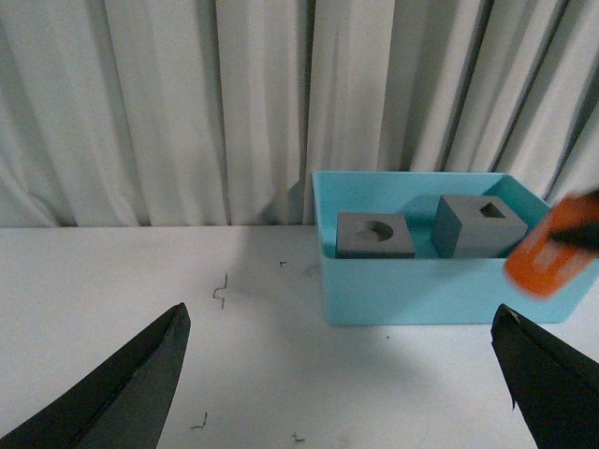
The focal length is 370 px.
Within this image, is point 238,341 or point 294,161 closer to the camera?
point 238,341

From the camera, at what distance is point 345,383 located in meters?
0.380

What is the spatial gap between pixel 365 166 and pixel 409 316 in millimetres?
253

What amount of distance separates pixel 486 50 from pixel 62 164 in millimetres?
622

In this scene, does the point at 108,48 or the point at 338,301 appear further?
the point at 108,48

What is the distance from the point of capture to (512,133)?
583 mm

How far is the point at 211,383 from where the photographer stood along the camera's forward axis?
377 mm

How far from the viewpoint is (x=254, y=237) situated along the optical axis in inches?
24.06

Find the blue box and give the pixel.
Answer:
(411,291)

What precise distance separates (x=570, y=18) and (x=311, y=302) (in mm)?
501

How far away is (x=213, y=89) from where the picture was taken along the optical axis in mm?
508

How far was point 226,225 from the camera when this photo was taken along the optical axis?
639 millimetres

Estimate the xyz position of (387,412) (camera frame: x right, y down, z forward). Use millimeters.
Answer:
(84, 174, 353)

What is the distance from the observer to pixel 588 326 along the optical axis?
1.468 feet

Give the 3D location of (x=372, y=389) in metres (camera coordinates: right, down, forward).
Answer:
(0.074, 0.161, 0.374)

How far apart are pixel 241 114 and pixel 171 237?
23.3 cm

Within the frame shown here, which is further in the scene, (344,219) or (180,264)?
(180,264)

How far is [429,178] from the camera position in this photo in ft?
1.936
